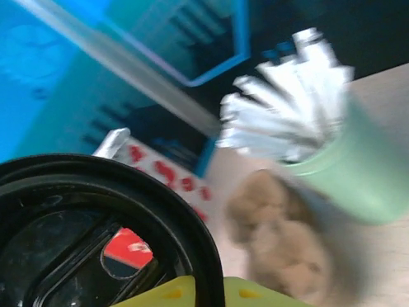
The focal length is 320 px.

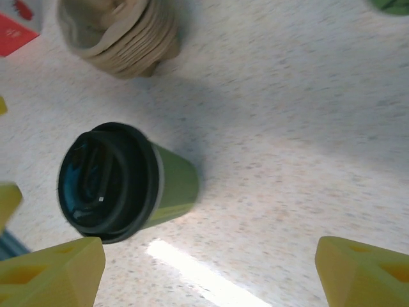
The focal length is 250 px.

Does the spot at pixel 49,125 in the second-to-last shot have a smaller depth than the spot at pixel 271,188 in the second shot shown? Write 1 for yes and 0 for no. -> 0
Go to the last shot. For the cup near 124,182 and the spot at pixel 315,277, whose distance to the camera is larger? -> The spot at pixel 315,277
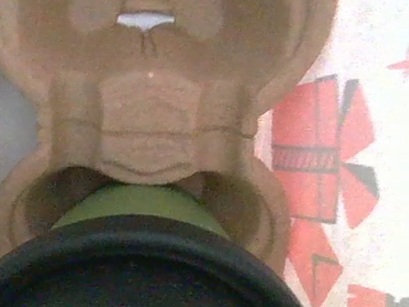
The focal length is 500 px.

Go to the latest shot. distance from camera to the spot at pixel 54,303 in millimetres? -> 72 millimetres
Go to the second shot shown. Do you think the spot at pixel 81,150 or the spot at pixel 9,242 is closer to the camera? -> The spot at pixel 81,150
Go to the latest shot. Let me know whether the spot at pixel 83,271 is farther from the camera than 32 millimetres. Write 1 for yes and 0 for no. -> 1
